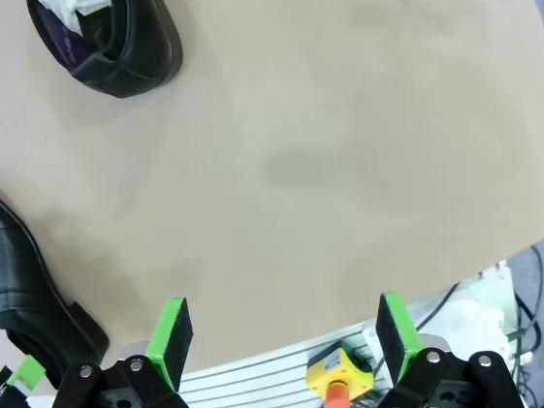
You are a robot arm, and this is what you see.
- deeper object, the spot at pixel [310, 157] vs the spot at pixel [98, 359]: spot at pixel [98, 359]
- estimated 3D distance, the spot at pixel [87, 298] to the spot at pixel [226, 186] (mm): 231
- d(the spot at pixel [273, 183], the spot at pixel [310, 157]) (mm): 38
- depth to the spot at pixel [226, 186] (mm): 303
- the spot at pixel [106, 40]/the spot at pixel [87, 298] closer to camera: spot at pixel [106, 40]
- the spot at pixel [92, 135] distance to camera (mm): 302
